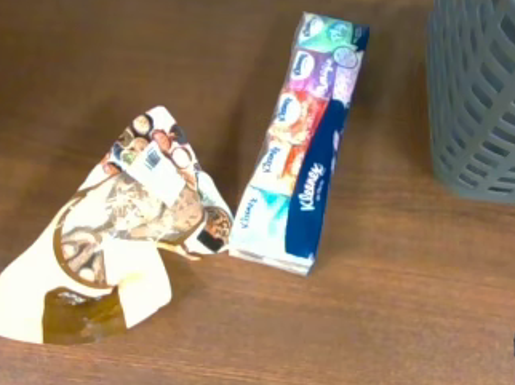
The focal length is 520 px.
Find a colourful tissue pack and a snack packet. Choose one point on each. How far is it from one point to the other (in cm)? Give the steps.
Colourful tissue pack: pixel (280, 211), depth ≈ 44.0 cm
Snack packet: pixel (82, 288), depth ≈ 42.3 cm
Gap in the image plane ≈ 17.4 cm
Depth gap = 44.0 - 42.3 = 1.7 cm
Distance = √(gap in the image plane² + depth gap²) = √(17.4² + 1.7²) = 17.5 cm
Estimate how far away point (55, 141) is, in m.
0.540
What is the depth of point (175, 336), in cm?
44.6
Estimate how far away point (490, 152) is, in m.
0.404
